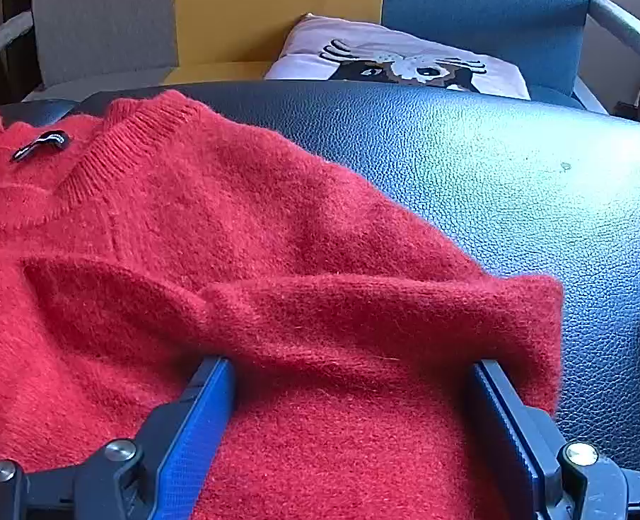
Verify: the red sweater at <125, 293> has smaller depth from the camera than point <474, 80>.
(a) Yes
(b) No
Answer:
(a) Yes
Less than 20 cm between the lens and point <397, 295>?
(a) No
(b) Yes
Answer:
(b) Yes
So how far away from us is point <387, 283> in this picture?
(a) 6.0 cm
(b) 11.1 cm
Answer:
(b) 11.1 cm
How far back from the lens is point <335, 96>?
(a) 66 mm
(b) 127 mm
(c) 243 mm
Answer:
(c) 243 mm
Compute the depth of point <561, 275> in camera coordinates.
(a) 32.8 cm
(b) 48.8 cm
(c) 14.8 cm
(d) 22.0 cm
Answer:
(c) 14.8 cm
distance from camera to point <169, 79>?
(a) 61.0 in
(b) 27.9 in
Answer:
(b) 27.9 in
